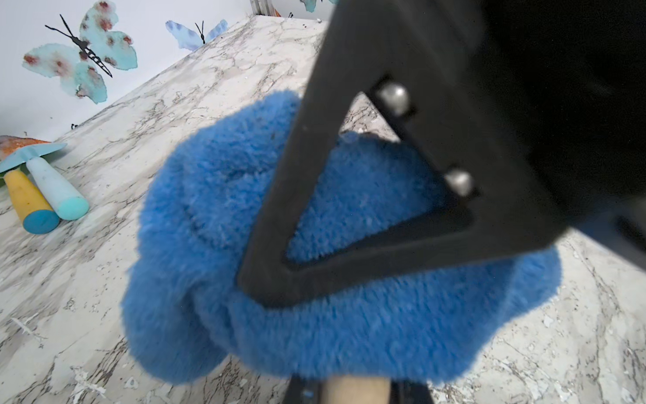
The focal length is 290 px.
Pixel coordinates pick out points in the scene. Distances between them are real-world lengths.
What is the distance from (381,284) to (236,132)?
49 millimetres

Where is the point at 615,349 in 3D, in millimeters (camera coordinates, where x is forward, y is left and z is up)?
(171, -183, -86)

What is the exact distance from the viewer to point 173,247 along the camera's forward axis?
7.5 cm

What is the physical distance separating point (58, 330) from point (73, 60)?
0.391 meters

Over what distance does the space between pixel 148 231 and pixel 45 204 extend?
1.058 ft

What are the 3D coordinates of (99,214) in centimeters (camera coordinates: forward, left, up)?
(31.8, 22.4, -1.1)

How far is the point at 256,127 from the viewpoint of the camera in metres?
0.070

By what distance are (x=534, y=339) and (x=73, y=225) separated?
0.409m

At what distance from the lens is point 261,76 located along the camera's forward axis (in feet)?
1.515

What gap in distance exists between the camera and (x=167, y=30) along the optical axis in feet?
1.804

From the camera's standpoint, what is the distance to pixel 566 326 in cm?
18.4

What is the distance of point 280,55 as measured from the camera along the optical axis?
1.637ft

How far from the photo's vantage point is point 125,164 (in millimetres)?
367

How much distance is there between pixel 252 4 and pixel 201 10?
130 mm

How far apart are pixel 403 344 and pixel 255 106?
6.4 centimetres

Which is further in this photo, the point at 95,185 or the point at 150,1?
the point at 150,1

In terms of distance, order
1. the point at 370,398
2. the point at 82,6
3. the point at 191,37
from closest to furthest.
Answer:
the point at 370,398, the point at 82,6, the point at 191,37

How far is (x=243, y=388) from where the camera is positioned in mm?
195

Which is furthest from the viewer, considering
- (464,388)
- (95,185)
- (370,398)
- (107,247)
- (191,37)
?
(191,37)

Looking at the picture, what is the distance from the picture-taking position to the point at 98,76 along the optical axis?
0.485 metres

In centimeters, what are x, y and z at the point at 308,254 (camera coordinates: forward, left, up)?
(7.2, 0.3, -1.2)

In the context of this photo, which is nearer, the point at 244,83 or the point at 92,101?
the point at 244,83
